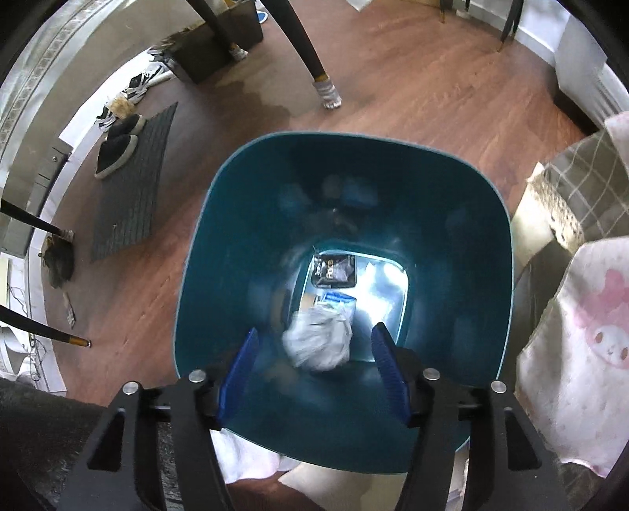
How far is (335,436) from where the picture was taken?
0.151 meters

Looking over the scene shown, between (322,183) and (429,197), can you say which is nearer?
(429,197)

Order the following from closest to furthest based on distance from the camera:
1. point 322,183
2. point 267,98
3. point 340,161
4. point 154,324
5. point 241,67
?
point 340,161 < point 322,183 < point 154,324 < point 267,98 < point 241,67

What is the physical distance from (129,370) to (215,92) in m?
0.919

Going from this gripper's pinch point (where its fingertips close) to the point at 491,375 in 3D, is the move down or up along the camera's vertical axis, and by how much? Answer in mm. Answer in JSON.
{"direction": "down", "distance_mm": 34}

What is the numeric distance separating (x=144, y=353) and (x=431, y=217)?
0.685 metres

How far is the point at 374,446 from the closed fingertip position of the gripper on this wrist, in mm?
105

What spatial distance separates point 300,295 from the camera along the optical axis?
1.337 feet

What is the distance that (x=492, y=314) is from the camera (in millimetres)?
133

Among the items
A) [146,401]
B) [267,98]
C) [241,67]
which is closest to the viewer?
[146,401]

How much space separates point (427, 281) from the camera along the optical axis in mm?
313

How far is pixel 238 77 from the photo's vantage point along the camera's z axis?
0.607 m

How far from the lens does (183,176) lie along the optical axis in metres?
0.554

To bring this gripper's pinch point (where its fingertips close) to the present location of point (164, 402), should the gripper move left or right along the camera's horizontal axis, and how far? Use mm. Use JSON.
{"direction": "left", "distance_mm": 52}

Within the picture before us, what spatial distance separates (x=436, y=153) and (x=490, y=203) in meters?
0.053

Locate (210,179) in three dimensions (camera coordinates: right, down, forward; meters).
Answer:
(-0.255, -0.213, 0.530)

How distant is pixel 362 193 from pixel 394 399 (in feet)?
0.670

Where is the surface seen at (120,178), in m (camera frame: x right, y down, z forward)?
(-0.718, -0.323, 0.639)

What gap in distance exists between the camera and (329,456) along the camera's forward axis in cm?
12.2

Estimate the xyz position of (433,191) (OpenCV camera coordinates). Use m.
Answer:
(0.103, -0.064, 0.184)

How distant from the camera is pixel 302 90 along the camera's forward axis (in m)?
0.534

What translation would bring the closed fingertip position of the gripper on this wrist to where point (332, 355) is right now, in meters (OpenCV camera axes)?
(0.028, 0.105, 0.230)

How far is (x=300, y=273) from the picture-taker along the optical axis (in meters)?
0.412

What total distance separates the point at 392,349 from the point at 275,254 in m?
0.254

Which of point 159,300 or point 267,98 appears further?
point 267,98

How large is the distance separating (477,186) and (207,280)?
0.723ft

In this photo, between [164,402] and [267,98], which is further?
[267,98]
